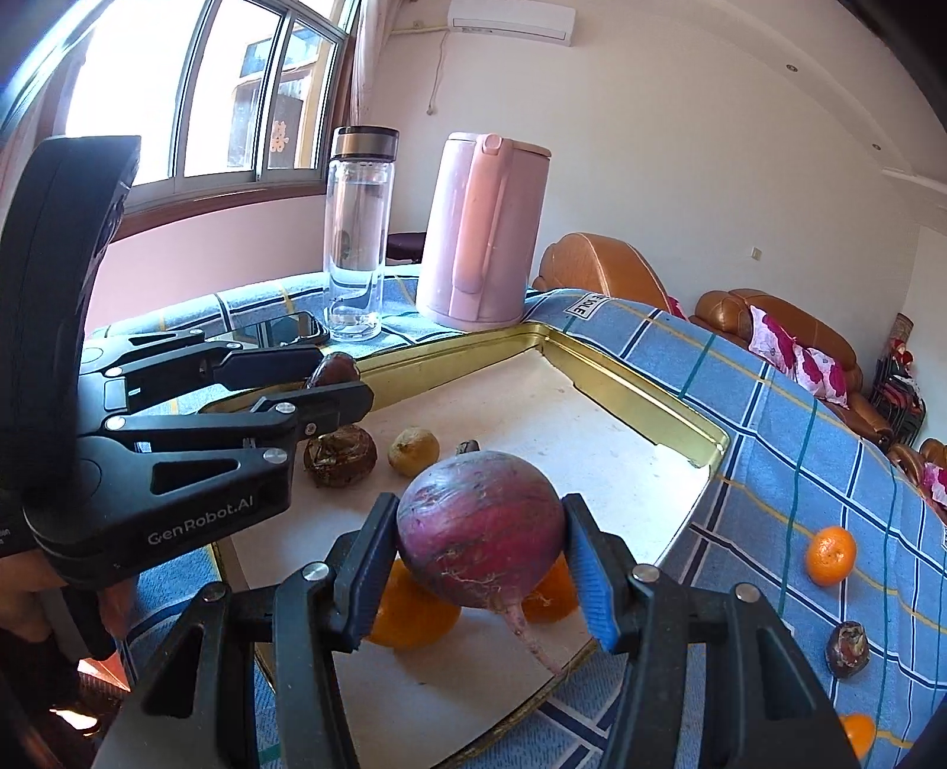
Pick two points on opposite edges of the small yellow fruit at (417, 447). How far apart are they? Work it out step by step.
Real size: about 2.9 cm
Edge pixels: (391, 466), (434, 436)
Size in the image = sqrt((434 - 391)^2 + (466 - 436)^2) = 52 px
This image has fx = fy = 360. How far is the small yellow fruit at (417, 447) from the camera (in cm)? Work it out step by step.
Distance from the camera = focal length * real size / size in the image = 360 * 2.9 / 52 = 20.1 cm
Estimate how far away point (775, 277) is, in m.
2.012
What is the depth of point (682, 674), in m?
0.041
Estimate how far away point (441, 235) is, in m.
0.370
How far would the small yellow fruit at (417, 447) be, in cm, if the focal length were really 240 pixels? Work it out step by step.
Distance from the camera = focal length * real size / size in the image = 240 * 2.9 / 52 = 13.4 cm
